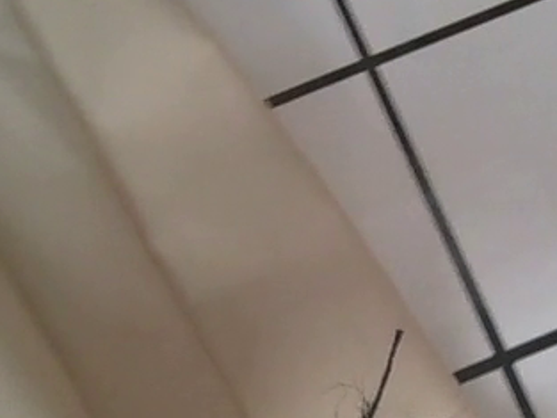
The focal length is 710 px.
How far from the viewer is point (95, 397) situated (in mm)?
196

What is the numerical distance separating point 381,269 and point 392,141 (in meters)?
0.041

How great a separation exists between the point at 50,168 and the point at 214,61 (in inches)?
2.23

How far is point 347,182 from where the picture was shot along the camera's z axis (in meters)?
0.214

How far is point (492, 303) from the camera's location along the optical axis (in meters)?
0.197

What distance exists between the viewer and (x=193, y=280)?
0.200m

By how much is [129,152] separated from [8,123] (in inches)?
1.35

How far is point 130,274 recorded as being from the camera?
8.00 inches

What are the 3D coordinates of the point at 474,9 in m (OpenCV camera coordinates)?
(0.062, -0.062, 0.226)

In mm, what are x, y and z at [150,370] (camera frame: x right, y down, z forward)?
(-36, 45, 196)

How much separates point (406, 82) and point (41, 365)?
13.4 cm

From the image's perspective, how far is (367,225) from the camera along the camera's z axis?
209 mm

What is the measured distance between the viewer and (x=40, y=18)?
0.216 metres

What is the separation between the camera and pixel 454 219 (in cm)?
20.6
